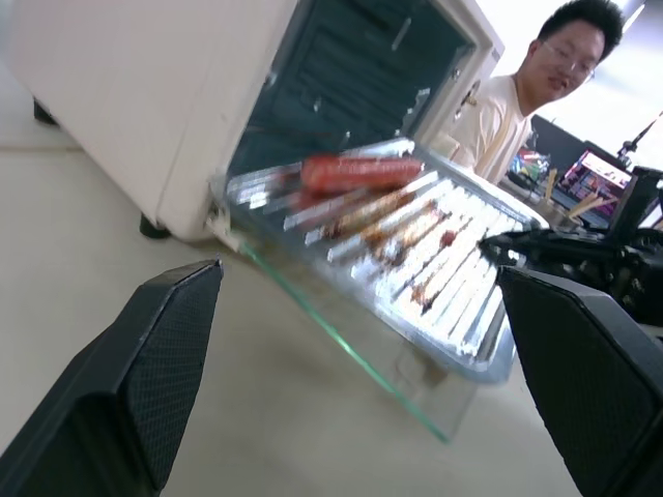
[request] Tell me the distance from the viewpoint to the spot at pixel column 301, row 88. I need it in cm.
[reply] about 47.8 cm
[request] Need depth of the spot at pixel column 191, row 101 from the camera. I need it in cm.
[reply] about 19.8 cm
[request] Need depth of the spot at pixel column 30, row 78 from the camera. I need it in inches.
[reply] about 10.5 in
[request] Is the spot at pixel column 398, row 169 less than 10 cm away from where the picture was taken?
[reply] no
